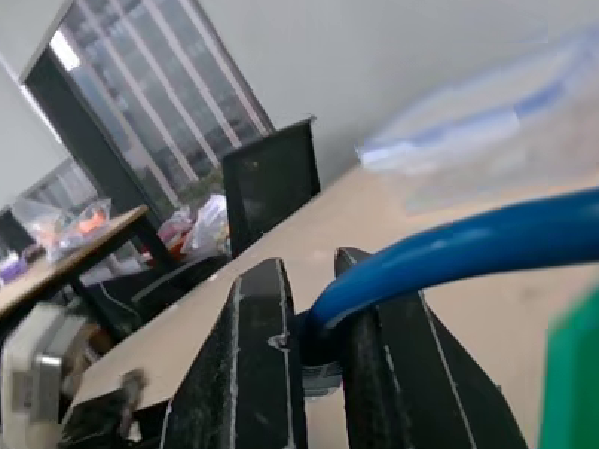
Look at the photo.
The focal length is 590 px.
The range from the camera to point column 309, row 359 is 83 millimetres.
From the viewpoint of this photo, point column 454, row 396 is 65 millimetres away.
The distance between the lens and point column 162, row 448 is 63 millimetres.
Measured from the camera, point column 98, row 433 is 259 millimetres away.
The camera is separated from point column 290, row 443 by 59 millimetres.
